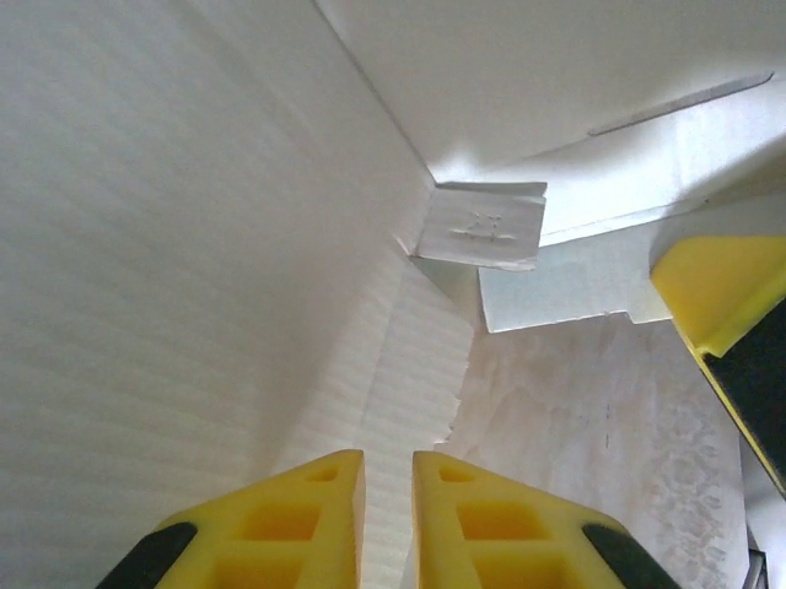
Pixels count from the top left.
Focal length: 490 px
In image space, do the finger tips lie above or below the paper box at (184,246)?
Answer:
below
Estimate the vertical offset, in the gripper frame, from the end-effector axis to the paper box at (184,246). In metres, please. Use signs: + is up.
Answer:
0.040
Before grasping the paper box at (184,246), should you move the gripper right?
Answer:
no
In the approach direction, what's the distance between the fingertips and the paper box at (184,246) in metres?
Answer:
0.020
